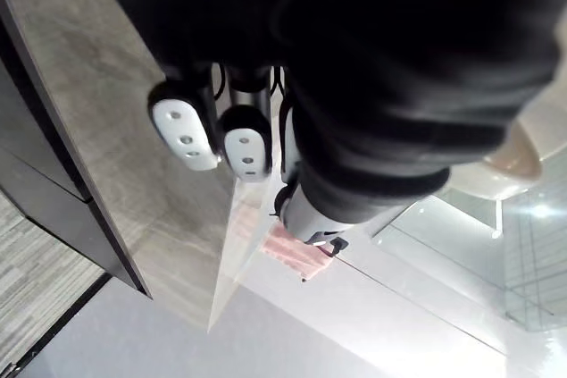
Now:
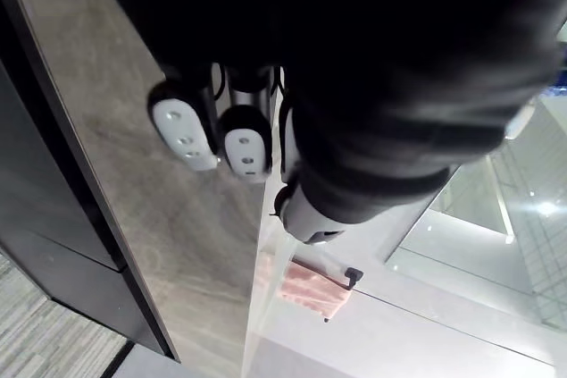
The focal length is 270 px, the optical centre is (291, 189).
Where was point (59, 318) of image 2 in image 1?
[39, 237]
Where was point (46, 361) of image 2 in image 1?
[25, 275]
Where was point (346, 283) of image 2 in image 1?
[330, 250]
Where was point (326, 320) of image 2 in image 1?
[303, 280]
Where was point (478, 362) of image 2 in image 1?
[436, 340]
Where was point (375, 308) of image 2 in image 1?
[351, 277]
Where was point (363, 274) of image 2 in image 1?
[348, 245]
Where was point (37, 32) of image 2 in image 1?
out of view
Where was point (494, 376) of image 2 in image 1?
[448, 354]
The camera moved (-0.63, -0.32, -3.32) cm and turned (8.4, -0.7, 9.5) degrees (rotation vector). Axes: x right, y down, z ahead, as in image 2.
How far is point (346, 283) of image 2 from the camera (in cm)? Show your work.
Match in image 1: (330, 250)
Lens distortion: small
With the camera's turn undone = (330, 250) rotated by (-8.4, 0.7, -9.5) degrees = (349, 285)
Parallax in x = 349 - 346 = 3 px, too small to triangulate
Depth by eye ≈ 100.8 cm
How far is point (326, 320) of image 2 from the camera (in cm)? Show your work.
Match in image 1: (303, 280)
Lens distortion: small
With the camera's turn undone = (303, 280) rotated by (-8.4, 0.7, -9.5) degrees = (326, 323)
Parallax in y = 323 - 320 = 3 px, too small to triangulate
Depth by eye ≈ 120.7 cm
